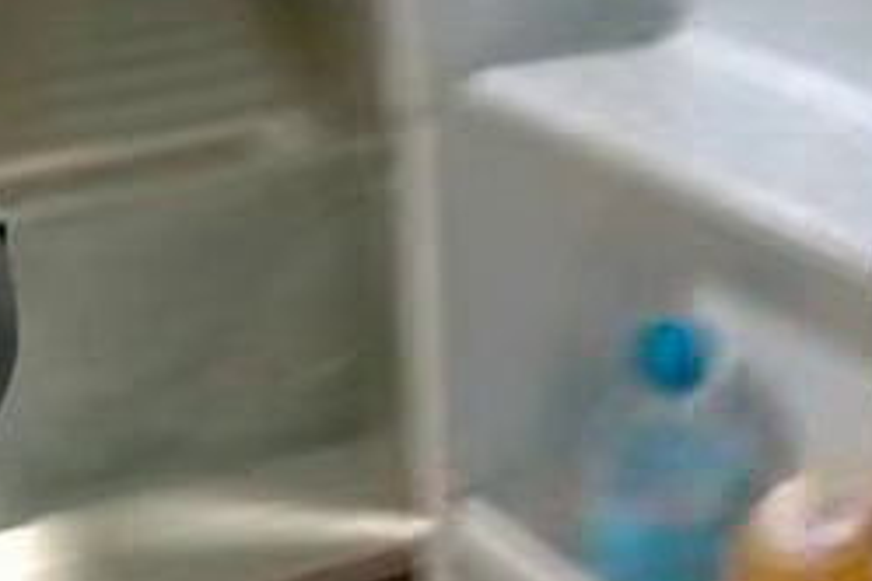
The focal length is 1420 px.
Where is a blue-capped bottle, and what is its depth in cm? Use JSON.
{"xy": [674, 453], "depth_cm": 55.9}
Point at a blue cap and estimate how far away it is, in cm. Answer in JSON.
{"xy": [674, 348], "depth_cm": 54.4}
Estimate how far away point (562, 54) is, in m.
0.51
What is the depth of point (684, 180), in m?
0.45
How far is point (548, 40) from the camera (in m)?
0.51
